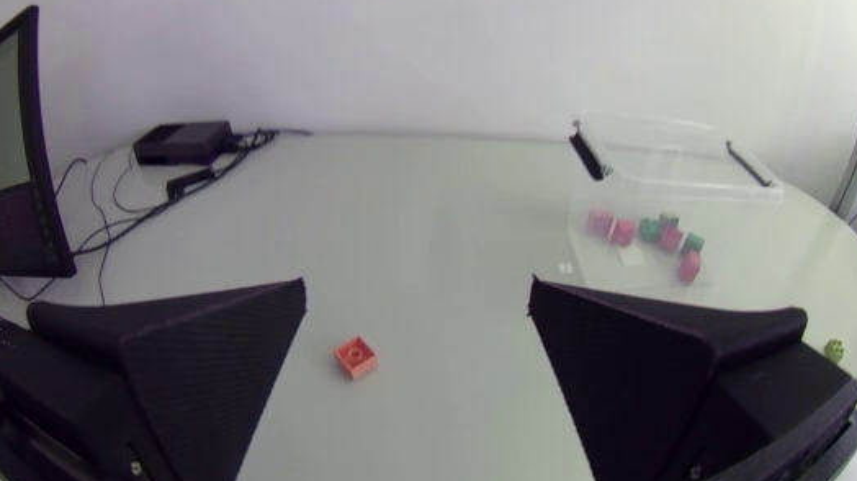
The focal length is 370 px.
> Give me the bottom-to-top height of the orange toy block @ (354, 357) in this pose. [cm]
2.4
